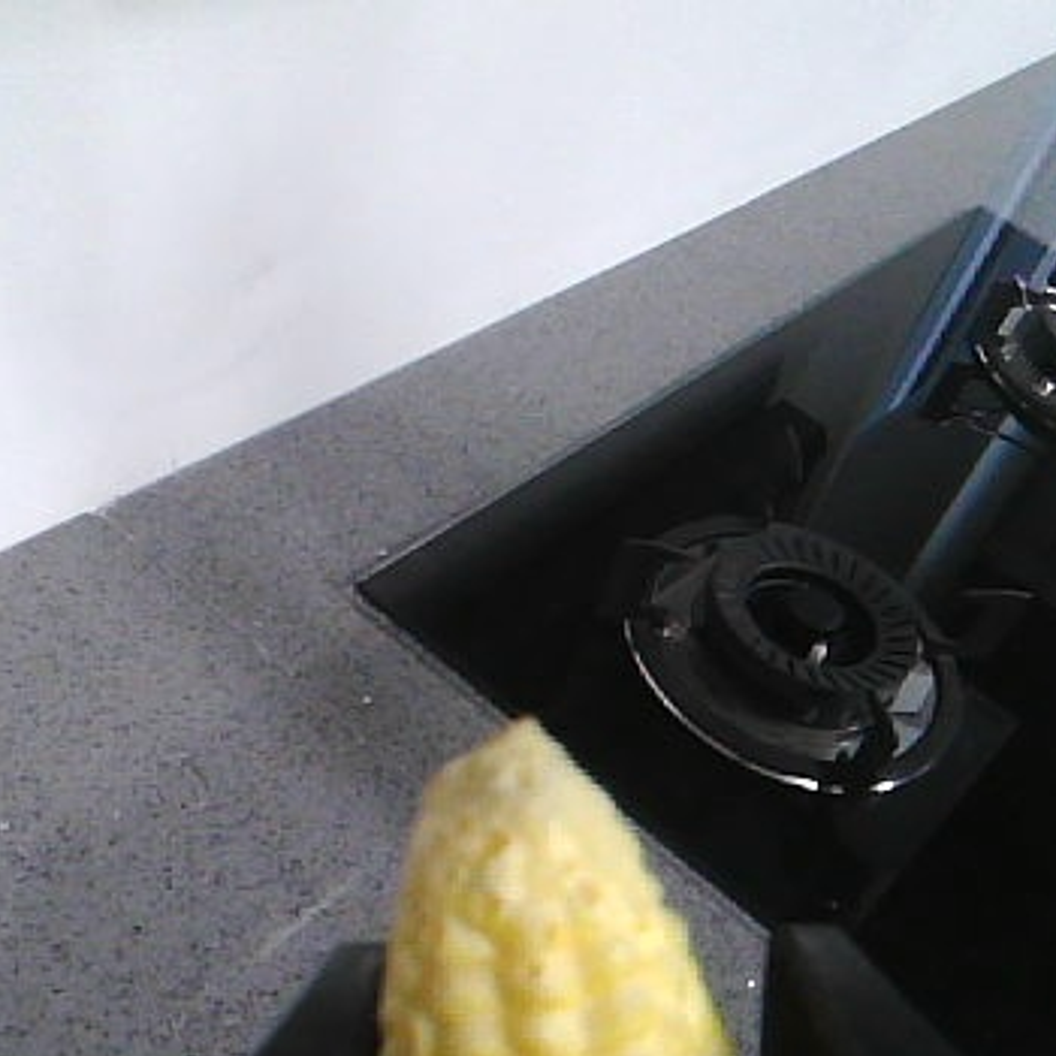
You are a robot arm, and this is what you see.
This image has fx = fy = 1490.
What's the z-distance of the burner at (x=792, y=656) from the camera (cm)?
70.1
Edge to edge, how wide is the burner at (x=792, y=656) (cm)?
16.4
